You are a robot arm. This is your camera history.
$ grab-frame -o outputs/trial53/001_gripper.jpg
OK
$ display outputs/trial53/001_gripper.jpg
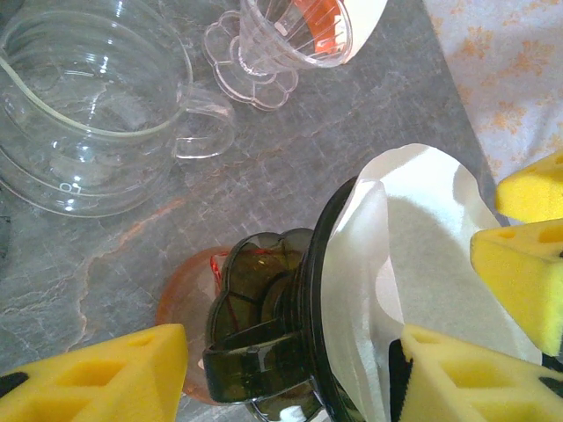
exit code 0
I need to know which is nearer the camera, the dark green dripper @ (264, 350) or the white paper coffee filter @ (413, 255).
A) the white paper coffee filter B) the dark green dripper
B)

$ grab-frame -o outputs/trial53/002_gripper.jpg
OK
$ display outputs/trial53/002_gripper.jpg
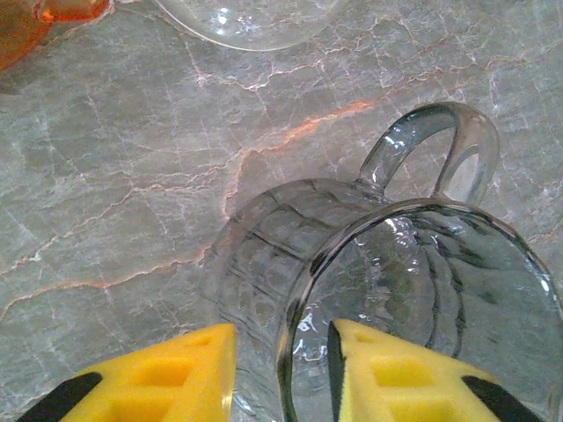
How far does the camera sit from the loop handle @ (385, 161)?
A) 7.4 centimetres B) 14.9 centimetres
B)

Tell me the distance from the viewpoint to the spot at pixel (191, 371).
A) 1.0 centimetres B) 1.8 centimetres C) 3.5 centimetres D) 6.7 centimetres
D)

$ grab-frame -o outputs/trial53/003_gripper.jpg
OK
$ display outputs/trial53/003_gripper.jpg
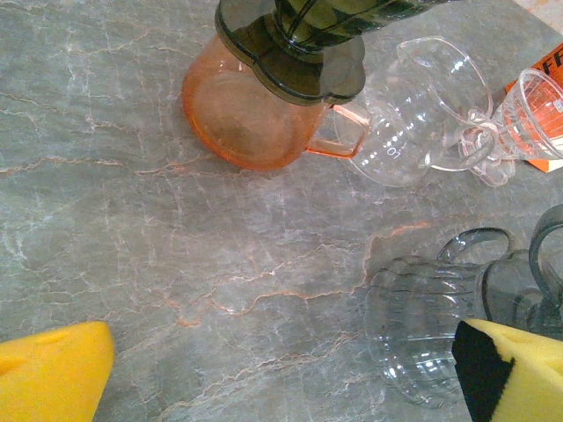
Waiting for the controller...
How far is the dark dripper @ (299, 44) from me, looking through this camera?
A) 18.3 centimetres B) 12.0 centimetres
A)

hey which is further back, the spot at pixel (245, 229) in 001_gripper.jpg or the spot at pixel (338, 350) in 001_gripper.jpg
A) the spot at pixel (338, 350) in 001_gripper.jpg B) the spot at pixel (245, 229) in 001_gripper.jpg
B)

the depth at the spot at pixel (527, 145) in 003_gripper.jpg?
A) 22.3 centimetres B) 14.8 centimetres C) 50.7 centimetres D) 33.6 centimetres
D)

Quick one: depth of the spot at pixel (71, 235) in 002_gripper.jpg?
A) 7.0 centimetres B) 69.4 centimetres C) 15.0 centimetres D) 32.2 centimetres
C)

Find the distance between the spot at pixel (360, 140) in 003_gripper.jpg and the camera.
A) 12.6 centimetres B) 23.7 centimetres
B)

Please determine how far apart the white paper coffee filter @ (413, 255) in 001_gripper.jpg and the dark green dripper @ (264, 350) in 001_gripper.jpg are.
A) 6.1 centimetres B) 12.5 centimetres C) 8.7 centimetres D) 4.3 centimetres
C)

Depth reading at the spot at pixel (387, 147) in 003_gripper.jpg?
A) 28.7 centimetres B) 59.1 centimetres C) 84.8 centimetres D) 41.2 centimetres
A)

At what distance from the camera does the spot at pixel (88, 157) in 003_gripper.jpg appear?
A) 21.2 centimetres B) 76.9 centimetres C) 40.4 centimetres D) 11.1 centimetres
A)

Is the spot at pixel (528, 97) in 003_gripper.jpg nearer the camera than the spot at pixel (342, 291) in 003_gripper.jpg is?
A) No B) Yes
A)

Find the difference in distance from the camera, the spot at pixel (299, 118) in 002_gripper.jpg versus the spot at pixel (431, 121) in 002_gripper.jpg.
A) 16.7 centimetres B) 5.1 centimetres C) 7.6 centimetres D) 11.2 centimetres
B)

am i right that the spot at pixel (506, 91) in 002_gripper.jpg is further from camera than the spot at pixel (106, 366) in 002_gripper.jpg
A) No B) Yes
B)

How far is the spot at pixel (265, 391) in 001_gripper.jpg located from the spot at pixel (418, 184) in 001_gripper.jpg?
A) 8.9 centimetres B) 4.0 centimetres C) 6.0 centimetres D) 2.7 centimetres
A)

